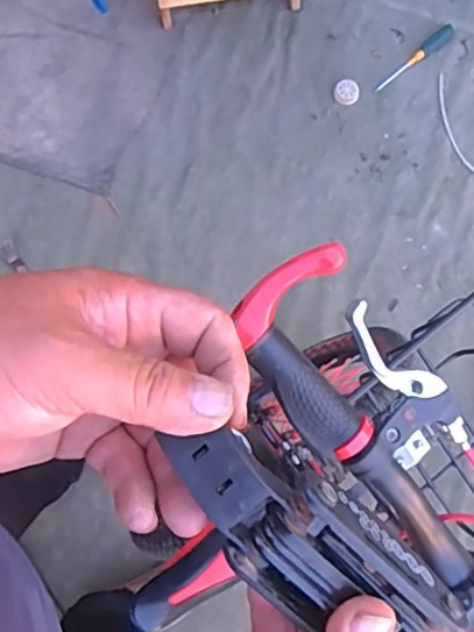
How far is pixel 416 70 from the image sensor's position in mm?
1327

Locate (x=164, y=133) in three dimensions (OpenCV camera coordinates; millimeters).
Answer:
(-145, -377, 1351)

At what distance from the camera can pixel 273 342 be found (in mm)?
386

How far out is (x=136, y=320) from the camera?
0.818 feet

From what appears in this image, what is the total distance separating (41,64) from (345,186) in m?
0.694

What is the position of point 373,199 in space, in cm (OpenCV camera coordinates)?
(27.6, -23.4, 130.0)

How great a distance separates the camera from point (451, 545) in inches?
17.35

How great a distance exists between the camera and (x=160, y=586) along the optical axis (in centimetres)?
72.9

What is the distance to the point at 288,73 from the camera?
1.344 meters

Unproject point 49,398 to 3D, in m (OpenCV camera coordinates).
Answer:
(-0.061, 0.027, 0.217)

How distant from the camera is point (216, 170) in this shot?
1335 millimetres

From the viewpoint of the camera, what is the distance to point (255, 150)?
132.9 centimetres

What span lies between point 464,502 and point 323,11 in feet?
3.363

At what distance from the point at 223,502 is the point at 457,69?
4.324 feet

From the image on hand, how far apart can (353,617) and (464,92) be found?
130.0cm

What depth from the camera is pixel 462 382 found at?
1231mm
